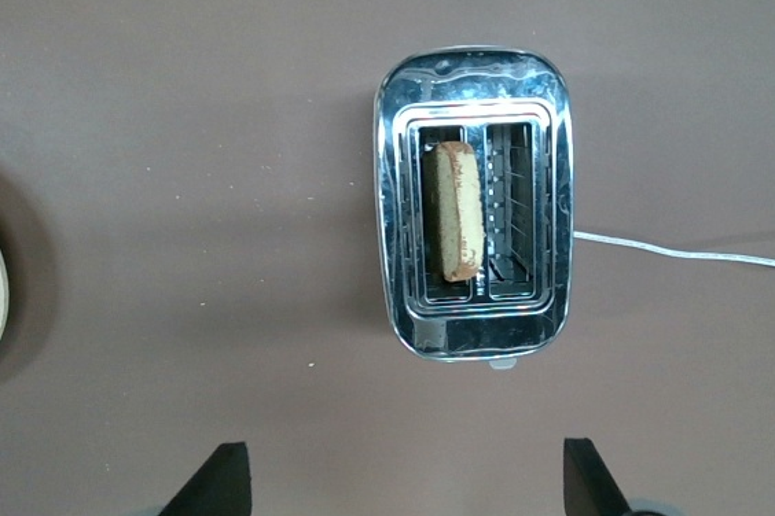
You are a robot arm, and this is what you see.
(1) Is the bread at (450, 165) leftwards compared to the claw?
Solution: no
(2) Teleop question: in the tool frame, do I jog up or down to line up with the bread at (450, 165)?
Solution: up
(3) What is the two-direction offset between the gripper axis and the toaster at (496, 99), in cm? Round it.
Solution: 5 centimeters right, then 15 centimeters up
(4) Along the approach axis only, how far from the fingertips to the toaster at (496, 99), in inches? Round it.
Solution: 10 inches
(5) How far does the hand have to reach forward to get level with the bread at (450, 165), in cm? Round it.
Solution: 22 centimeters
